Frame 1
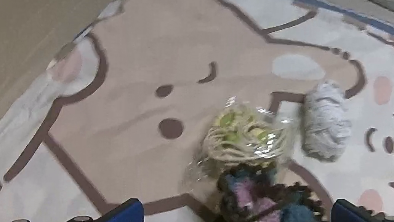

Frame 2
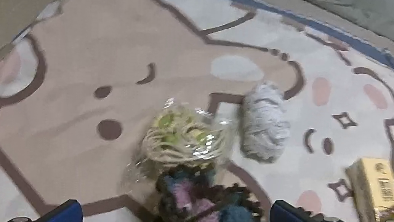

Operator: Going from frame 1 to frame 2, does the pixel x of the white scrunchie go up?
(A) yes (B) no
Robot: (B) no
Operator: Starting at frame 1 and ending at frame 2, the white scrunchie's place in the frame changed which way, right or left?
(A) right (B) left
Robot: (B) left
